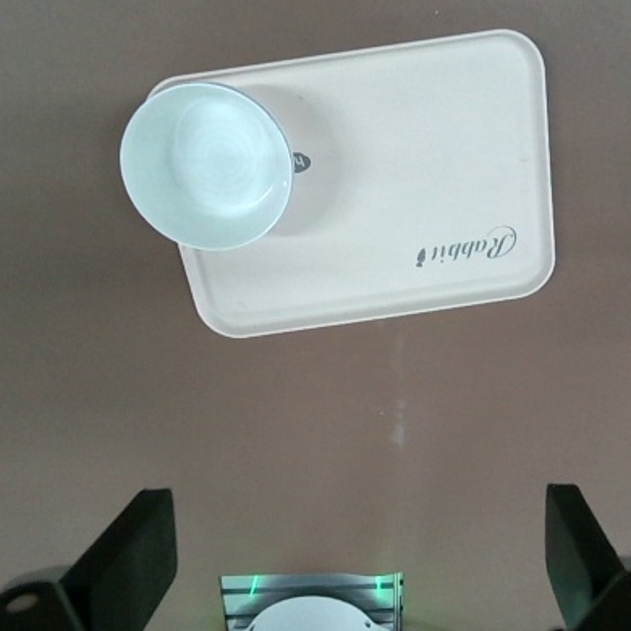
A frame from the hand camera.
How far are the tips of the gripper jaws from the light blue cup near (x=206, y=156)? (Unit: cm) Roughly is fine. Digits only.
37
